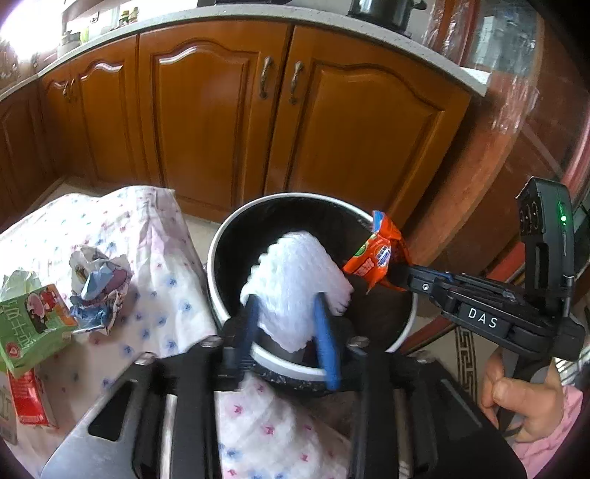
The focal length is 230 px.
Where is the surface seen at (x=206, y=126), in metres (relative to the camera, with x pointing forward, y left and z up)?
(0.546, 0.215, 0.322)

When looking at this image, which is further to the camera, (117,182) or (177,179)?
(117,182)

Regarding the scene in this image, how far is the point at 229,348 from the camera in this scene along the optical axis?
7.6cm

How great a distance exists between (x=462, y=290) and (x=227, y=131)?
0.61 meters

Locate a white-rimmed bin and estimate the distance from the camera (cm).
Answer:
(295, 197), 25.5 cm

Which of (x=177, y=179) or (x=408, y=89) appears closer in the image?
(x=408, y=89)

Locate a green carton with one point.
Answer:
(33, 324)

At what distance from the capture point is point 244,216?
0.23 m

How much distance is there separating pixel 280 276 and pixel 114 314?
13.8cm

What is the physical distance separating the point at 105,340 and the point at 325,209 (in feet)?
0.88

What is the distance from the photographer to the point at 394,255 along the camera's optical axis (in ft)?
0.54

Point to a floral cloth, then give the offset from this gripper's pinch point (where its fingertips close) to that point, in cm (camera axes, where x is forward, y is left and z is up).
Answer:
(155, 258), offset (6.4, 12.4, 1.9)

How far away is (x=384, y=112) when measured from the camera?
1.407 ft

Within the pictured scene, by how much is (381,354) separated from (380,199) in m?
0.61

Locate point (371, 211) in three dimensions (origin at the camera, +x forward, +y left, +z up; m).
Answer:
(0.638, -0.260, 0.091)

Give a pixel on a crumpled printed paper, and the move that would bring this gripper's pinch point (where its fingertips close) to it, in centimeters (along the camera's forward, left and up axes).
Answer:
(100, 287), offset (0.0, 14.2, 0.0)

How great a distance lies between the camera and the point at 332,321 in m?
0.09

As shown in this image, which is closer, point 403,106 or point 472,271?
point 403,106

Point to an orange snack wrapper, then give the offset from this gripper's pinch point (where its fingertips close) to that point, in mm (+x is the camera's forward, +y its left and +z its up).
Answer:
[372,258], offset (27, -65, 23)

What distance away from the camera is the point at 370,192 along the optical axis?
59.3cm

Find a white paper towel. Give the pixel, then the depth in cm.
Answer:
(295,265), 13.4 cm

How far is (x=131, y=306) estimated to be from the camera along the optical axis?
0.16 meters

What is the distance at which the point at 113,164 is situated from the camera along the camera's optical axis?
0.70 meters
